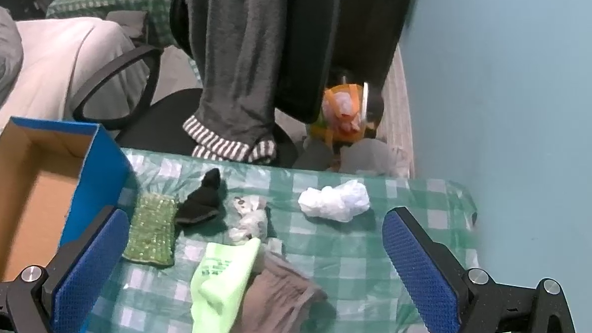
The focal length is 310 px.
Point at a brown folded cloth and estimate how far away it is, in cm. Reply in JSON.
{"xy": [274, 325], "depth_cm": 28.9}
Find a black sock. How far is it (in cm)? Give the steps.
Pixel: (201, 198)
Edges: (192, 192), (219, 213)
Span in pixels = sqrt((219 - 192)^2 + (213 - 192)^2) = 34 px
Actual span ≈ 4.6 cm
Depth = focal length * actual span / span in pixels = 310 * 4.6 / 34 = 41.9 cm
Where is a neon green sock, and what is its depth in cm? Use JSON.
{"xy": [221, 305], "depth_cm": 28.6}
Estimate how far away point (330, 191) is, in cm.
38.5
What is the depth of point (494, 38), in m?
0.379
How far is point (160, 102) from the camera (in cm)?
85.4
